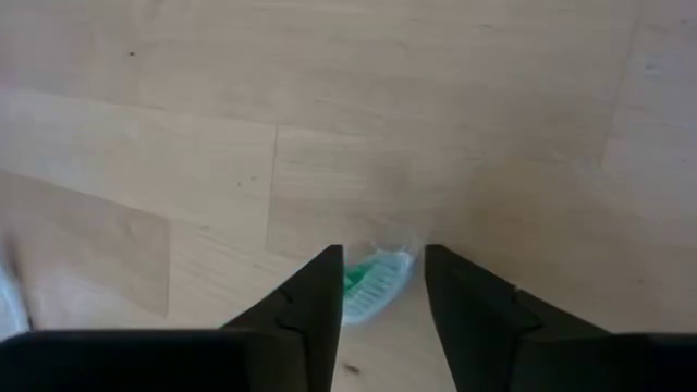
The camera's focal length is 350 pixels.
Needed: the hand-frame displacement taking the fingertips to the green wrapped toothbrush. In centimeters, please. Tell me briefly.
0.3cm to the left, 0.7cm down and 0.3cm back.
